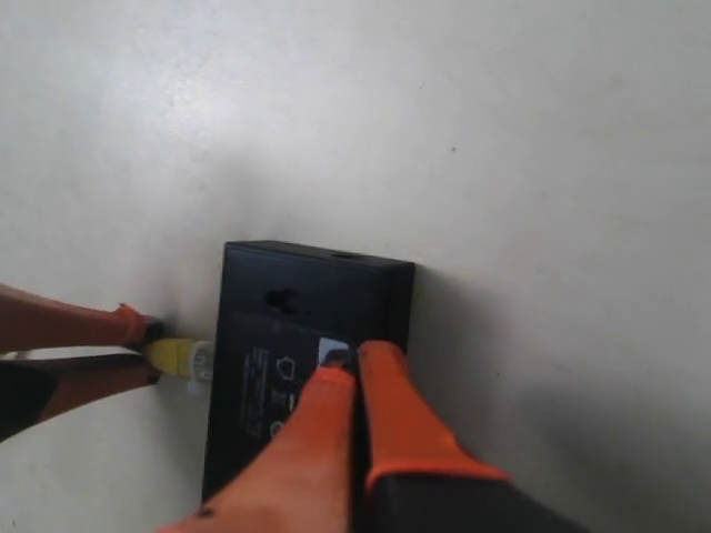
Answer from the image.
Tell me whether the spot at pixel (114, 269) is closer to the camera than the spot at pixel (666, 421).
nope

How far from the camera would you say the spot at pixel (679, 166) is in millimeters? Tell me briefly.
Estimated at 128 mm.

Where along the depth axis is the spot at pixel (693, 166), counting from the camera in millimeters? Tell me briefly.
Estimated at 126 mm.

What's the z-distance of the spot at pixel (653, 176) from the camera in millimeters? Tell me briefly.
Somewhere near 130 mm.

